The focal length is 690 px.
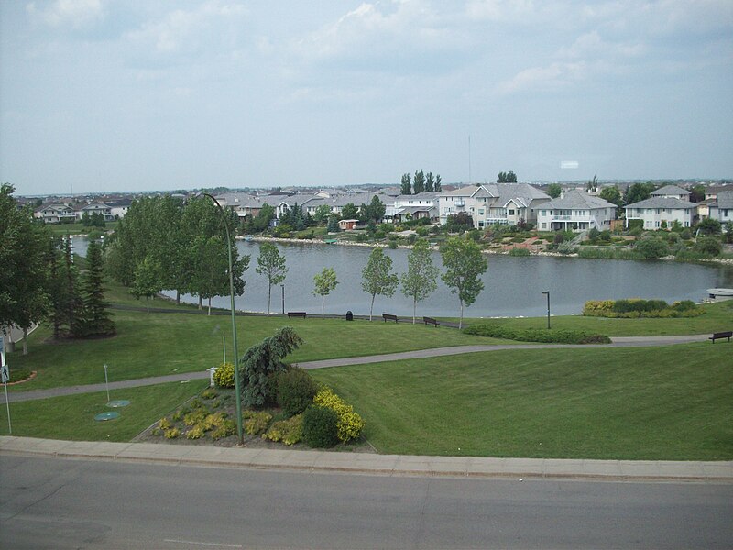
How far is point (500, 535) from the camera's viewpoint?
38.7ft

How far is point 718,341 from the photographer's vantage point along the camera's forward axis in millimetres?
26781

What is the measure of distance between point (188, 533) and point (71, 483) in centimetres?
416

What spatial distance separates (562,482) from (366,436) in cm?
512

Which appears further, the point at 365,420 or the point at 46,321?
the point at 46,321

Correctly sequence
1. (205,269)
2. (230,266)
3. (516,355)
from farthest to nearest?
(205,269) → (516,355) → (230,266)

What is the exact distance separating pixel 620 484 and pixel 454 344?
46.9 ft

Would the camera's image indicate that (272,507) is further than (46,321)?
No

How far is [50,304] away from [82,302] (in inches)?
177

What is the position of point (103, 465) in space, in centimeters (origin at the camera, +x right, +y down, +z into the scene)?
(-621, 449, 1627)

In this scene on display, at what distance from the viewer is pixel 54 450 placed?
17.1 metres

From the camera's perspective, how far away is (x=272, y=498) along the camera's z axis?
45.5ft

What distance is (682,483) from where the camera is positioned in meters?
13.9

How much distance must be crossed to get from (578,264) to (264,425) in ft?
211

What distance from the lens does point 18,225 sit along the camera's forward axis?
25172mm

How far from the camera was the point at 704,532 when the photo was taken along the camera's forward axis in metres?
11.7

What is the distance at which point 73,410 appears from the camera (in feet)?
66.4

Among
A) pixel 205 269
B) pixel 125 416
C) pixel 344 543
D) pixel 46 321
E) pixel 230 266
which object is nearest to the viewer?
pixel 344 543

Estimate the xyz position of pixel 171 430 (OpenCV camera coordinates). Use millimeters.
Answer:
(-5079, 4051, 17984)

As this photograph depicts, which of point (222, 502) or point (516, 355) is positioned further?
point (516, 355)

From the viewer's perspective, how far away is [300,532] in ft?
40.2

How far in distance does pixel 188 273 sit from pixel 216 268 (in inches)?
148

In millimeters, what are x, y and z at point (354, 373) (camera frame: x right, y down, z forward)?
(-416, 3312, 23188)
